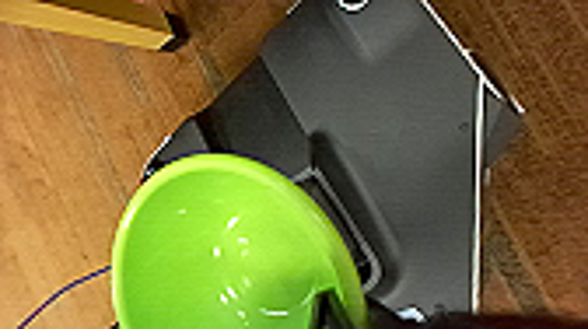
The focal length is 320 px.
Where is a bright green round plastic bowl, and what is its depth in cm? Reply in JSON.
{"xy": [229, 253], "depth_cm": 16.6}
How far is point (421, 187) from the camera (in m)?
0.397
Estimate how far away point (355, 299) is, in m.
0.127
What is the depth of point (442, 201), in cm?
38.6
